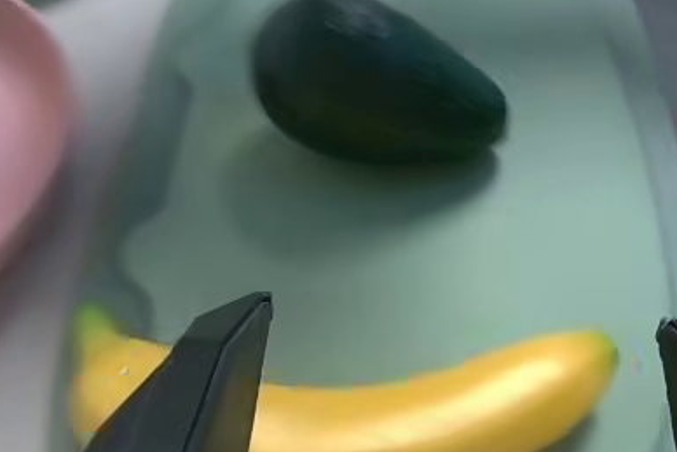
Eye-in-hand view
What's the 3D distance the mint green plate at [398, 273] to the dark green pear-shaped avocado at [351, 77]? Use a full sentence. A straight line from the mint green plate at [398, 273] to the dark green pear-shaped avocado at [351, 77] would be 65 mm long.
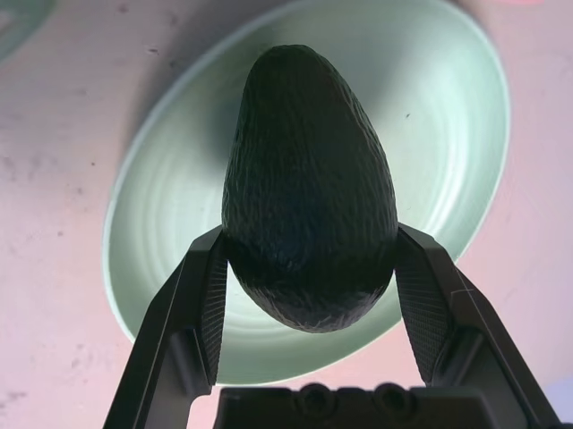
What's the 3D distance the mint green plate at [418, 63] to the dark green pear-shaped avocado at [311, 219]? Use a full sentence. A straight line from the mint green plate at [418, 63] to the dark green pear-shaped avocado at [311, 219] would be 88 mm long.
